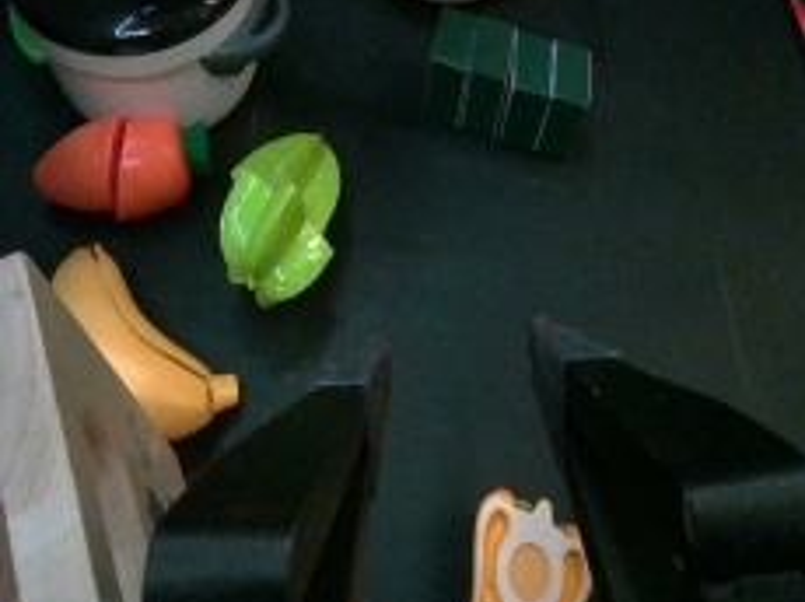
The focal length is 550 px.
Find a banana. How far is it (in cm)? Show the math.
Pixel: (134, 341)
Edge pixels: (60, 265), (211, 416)
Span in the image = √((211 - 60)² + (416 - 265)²) = 214 px
Real span ≈ 8.3 cm
Depth = focal length · real span / span in the image = 550 · 8.3 / 214 = 21.3 cm
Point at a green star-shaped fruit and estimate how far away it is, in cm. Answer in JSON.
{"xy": [281, 208], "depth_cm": 23.8}
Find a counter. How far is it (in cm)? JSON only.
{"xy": [666, 201], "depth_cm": 32.5}
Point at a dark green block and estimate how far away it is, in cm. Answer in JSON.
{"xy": [509, 75], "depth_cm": 29.7}
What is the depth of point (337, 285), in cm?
27.4
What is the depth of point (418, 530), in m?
0.237
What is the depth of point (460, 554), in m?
0.235
